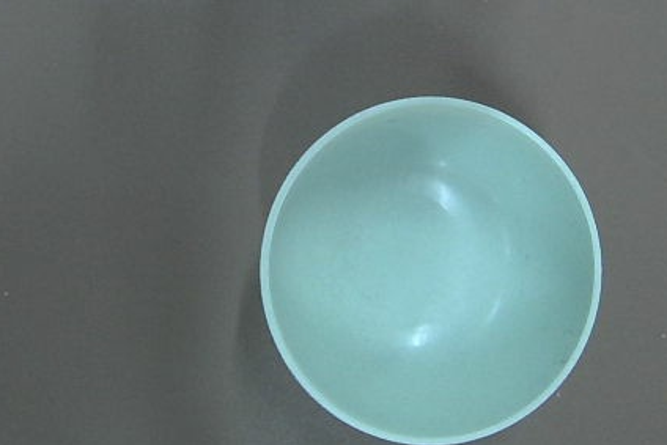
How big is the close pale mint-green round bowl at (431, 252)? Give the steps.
Physical span ~ 13.5 cm
Edges: (430, 98), (430, 444)
Apparent span = 444 - 98 = 346 px
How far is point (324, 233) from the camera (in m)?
0.33
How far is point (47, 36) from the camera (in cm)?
33.4
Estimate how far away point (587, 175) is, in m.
0.35
